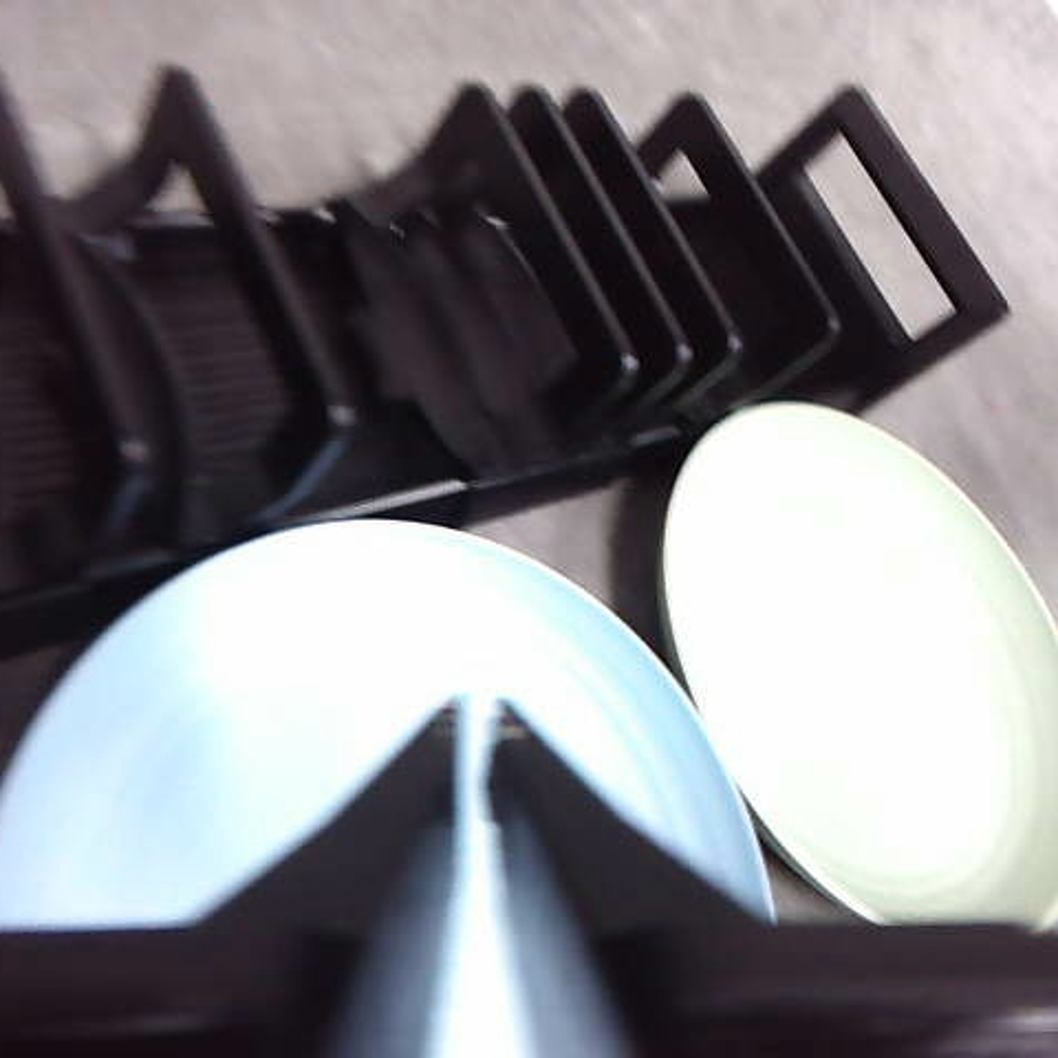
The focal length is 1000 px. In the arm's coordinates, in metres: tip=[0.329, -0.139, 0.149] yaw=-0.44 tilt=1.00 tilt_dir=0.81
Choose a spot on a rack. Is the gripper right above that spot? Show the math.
Rack: pixel (195, 378)
Going straight down, the gripper lands at: (224, 932)
Offset right in the picture ≈ -0.034 m
Offset up in the picture ≈ 0.133 m
Picture right, in the arm's axes = (cos(yaw), sin(yaw)) = (cos(-0.44), sin(-0.44)) = (0.905, -0.426)
Picture up, in the arm's axes = (-sin(yaw), cos(yaw)) = (0.426, 0.905)
Move = offset right × picture right + offset up × picture up = -0.034 × (0.905, -0.426) + 0.133 × (0.426, 0.905) = (0.026, 0.135) m
Target = tip + move = (0.329, -0.139) + (0.026, 0.135) = (0.355, -0.004) m
Length of the move = √(0.026² + 0.135²) = 0.137 m
Lined up (within 0.02 m)? 0.137 ≥ 0.02, so no
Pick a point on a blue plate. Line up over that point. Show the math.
Blue plate: pixel (307, 662)
Going straight down, the gripper lands at: (224, 932)
Offset right in the picture ≈ 0.012 m
Offset up in the picture ≈ 0.070 m
Picture right, in the arm's axes = (cos(yaw), sin(yaw)) = (cos(-0.44), sin(-0.44)) = (0.905, -0.426)
Picture up, in the arm's axes = (-sin(yaw), cos(yaw)) = (0.426, 0.905)
Move = offset right × picture right + offset up × picture up = 0.012 × (0.905, -0.426) + 0.070 × (0.426, 0.905) = (0.041, 0.058) m
Target = tip + move = (0.329, -0.139) + (0.041, 0.058) = (0.370, -0.081) m
Length of the move = √(0.041² + 0.058²) = 0.071 m
Already lined up (within 0.02 m)? 0.071 ≥ 0.02, so no
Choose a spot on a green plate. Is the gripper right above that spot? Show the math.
Green plate: pixel (882, 640)
Going straight down, the gripper lands at: (224, 932)
Offset right in the picture ≈ 0.243 m
Offset up in the picture ≈ 0.127 m
Picture right, in the arm's axes = (cos(yaw), sin(yaw)) = (cos(-0.44), sin(-0.44)) = (0.905, -0.426)
Picture up, in the arm's axes = (-sin(yaw), cos(yaw)) = (0.426, 0.905)
Move = offset right × picture right + offset up × picture up = 0.243 × (0.905, -0.426) + 0.127 × (0.426, 0.905) = (0.274, 0.011) m
Target = tip + move = (0.329, -0.139) + (0.274, 0.011) = (0.603, -0.128) m
Length of the move = √(0.274² + 0.011²) = 0.274 m
Lined up (within 0.02 m)? 0.274 ≥ 0.02, so no
